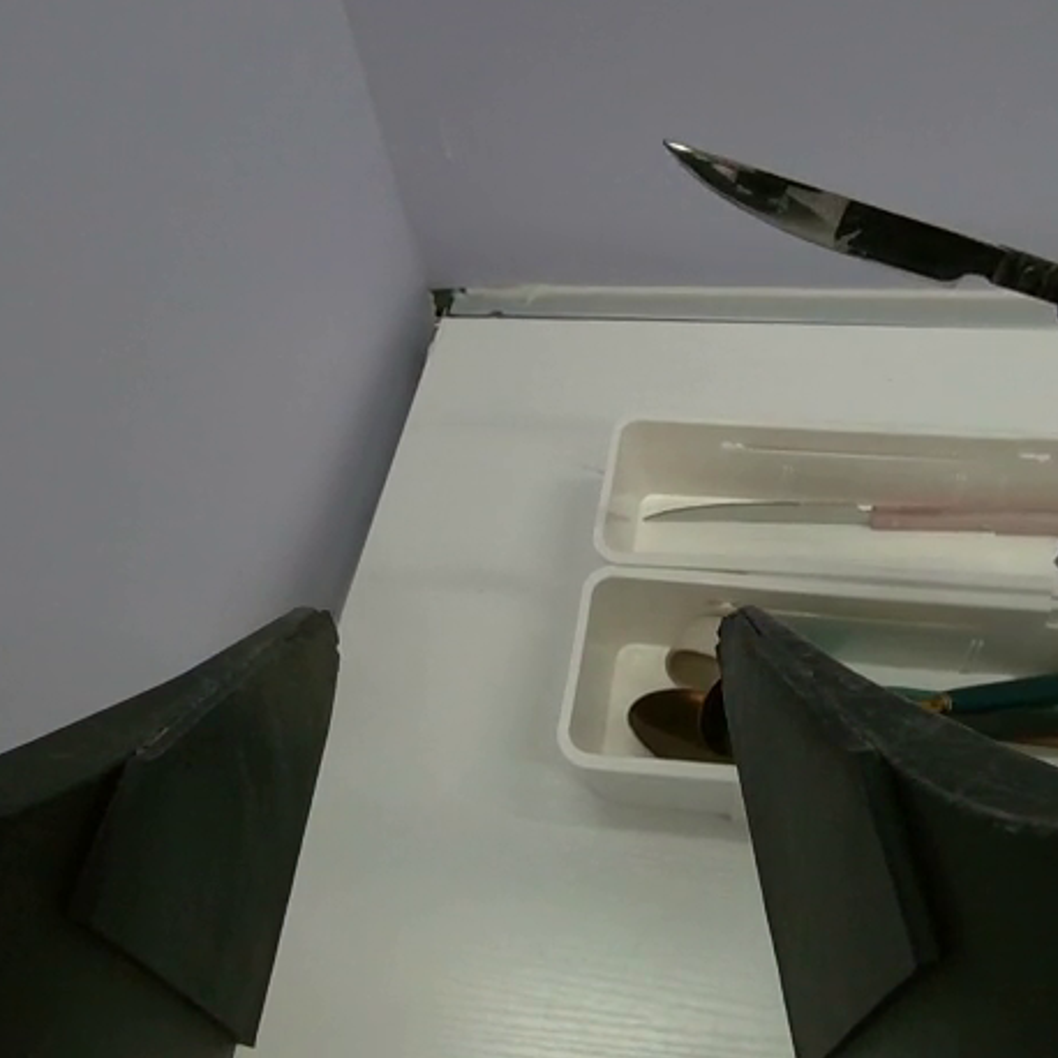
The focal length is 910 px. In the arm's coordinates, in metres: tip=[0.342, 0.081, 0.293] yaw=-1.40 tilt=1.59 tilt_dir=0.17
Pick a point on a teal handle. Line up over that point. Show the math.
Teal handle: at (1056, 689)
Going straight down, the gripper lands at: (633, 1005)
Gap right in the image ≈ 0.194 m
Gap up in the image ≈ 0.114 m
Image right, in the arm's axes = (cos(yaw), sin(yaw)) = (cos(-1.40), sin(-1.40)) = (0.170, -0.985)
Image up, in the arm's axes = (-sin(yaw), cos(yaw)) = (0.985, 0.170)
Move = gap right × image right + gap up × image up = 0.194 × (0.170, -0.985) + 0.114 × (0.985, 0.170) = (0.145, -0.172) m
New position = tip + move = (0.342, 0.081) + (0.145, -0.172) = (0.487, -0.091) m
Length of the move = √(0.145² + (-0.172)²) = 0.225 m
Lined up already (within 0.02 m)? 0.225 ≥ 0.02, so no
